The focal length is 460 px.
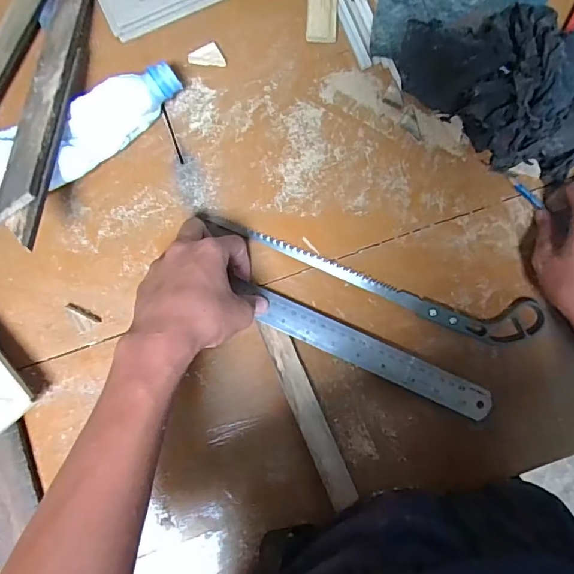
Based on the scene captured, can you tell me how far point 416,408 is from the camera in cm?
42.7

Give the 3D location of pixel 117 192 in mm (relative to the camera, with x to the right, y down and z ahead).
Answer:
(-166, -93, 447)

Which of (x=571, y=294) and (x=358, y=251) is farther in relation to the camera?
(x=358, y=251)

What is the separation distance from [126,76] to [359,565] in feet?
1.442

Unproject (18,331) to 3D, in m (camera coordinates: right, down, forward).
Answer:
(-0.253, 0.042, 0.432)

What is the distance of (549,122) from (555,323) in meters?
0.183

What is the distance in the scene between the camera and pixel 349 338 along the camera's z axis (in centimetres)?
42.7

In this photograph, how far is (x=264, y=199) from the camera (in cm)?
44.7

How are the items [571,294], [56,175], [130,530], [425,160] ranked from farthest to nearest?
[425,160], [56,175], [571,294], [130,530]

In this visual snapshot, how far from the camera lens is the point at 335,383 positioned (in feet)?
1.418

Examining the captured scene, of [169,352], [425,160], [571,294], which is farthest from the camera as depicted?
[425,160]

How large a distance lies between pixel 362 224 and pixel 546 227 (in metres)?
0.168

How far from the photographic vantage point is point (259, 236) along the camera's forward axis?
444 mm

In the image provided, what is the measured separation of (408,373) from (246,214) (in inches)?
8.43

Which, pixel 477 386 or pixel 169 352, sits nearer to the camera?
pixel 169 352

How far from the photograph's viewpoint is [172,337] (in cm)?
31.2

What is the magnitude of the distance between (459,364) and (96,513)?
1.062ft

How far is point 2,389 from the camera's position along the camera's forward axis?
404 millimetres

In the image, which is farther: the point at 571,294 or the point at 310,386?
the point at 310,386

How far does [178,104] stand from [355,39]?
0.187 m

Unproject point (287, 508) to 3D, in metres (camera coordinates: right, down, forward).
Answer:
(0.000, 0.205, 0.424)

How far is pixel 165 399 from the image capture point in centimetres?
29.7

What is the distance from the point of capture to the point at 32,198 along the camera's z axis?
37.5cm
